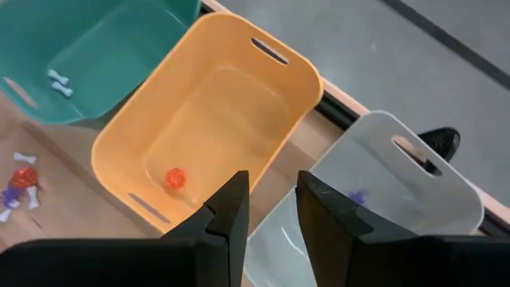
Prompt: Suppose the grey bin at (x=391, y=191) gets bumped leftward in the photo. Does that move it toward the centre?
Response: yes

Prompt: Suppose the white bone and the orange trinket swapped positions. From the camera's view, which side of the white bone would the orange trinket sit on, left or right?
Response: left

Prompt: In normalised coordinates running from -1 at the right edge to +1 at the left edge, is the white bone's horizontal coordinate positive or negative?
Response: positive

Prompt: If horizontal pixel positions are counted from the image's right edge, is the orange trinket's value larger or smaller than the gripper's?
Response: larger

